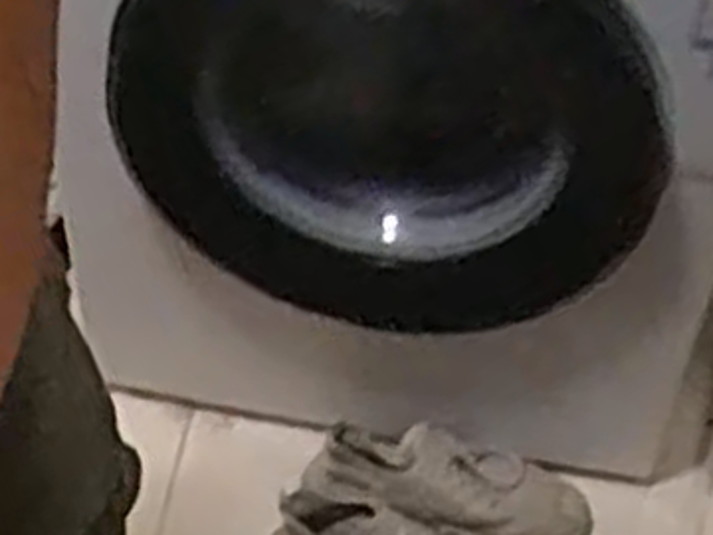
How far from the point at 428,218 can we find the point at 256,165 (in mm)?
155

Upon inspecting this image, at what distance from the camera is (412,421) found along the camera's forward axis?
1.448m

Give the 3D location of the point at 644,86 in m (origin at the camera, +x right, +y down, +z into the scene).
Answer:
(0.222, -0.140, 1.118)

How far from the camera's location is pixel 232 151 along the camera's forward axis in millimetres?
1230

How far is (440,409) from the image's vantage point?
1466mm

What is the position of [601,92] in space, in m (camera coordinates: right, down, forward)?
(0.191, -0.137, 1.130)

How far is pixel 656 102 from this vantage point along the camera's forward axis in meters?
1.123

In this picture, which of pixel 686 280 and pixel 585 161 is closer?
pixel 585 161

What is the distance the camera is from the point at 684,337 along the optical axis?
1468 millimetres

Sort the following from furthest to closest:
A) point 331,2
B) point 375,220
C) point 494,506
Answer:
1. point 494,506
2. point 375,220
3. point 331,2

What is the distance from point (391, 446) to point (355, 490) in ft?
0.193

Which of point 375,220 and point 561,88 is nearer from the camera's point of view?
point 561,88

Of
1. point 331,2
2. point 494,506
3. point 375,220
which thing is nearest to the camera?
point 331,2

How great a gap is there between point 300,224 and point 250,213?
1.77 inches

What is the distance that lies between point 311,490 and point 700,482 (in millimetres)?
410

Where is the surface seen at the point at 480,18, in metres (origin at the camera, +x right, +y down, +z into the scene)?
(0.094, -0.189, 1.100)

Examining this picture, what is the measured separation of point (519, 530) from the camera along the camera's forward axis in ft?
4.681

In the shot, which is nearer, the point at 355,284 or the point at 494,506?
the point at 355,284

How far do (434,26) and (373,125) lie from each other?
0.114 metres

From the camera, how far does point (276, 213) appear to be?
1262 millimetres

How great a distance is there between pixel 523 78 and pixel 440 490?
0.470 m

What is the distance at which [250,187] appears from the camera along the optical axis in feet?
4.088

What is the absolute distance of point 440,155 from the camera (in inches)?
47.71
